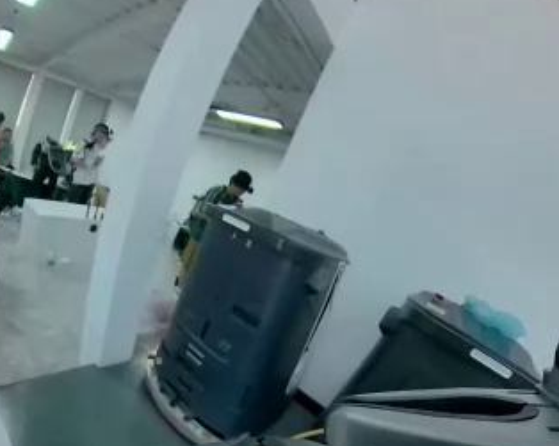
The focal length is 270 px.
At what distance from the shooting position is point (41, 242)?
2.276 metres

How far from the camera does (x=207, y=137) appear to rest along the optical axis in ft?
16.993

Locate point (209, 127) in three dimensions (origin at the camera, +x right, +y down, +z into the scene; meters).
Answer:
(-1.302, -1.875, 5.179)

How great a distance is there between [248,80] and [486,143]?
2.805 meters

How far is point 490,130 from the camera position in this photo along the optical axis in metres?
1.355

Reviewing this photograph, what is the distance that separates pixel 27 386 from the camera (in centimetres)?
76.9

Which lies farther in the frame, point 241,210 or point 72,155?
point 72,155

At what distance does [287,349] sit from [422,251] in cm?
92.8

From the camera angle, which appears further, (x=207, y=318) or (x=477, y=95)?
(x=477, y=95)

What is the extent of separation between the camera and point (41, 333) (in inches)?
55.72

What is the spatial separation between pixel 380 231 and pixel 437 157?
21.15 inches

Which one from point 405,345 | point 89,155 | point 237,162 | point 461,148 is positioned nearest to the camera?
point 405,345

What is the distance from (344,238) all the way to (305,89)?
2230 mm

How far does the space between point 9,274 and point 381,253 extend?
10.446 ft

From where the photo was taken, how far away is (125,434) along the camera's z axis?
78.4 centimetres

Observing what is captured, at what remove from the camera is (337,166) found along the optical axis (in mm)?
1728

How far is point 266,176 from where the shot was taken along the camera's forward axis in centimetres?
447.3

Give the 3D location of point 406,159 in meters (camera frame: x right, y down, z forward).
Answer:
(0.724, -0.392, 1.539)

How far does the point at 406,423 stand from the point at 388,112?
72.88 inches

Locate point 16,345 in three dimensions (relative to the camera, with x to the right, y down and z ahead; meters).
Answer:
(-1.752, 0.686, 1.195)

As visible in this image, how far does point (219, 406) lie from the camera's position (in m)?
0.913

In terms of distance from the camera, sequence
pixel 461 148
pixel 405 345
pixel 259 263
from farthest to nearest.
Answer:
1. pixel 461 148
2. pixel 259 263
3. pixel 405 345
